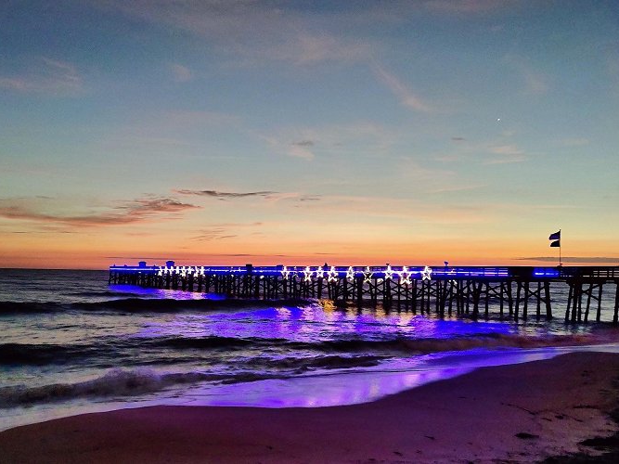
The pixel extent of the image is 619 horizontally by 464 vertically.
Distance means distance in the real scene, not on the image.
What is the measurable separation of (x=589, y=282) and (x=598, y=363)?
1984 cm

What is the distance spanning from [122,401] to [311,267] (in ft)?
169

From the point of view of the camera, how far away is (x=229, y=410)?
10.5 meters

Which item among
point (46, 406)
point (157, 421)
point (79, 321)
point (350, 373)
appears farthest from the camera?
point (79, 321)

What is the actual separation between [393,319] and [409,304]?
19.5m

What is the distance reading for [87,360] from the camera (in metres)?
19.6

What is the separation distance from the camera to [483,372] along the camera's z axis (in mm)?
14810

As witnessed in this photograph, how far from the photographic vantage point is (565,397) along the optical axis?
434 inches

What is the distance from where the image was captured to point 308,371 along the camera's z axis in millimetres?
16623

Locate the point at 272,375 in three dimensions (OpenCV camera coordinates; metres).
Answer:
(-1.13, 4.38, 15.91)

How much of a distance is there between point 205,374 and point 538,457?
1124 cm

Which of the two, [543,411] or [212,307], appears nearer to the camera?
[543,411]

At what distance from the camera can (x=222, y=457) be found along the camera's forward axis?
749 centimetres

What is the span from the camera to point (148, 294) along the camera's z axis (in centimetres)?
7146

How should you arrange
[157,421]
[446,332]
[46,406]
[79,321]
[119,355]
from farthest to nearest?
[79,321]
[446,332]
[119,355]
[46,406]
[157,421]

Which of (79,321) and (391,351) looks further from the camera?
(79,321)

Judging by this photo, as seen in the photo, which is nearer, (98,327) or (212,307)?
(98,327)

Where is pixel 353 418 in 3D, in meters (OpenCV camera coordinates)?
(0.81, 3.46, 9.70)

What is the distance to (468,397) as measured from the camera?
451 inches

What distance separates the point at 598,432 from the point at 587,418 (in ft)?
3.39

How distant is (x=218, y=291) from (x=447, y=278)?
42.1 meters

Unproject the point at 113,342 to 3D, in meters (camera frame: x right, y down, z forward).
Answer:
(-9.37, 5.31, 24.93)

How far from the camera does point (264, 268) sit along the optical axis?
2414 inches
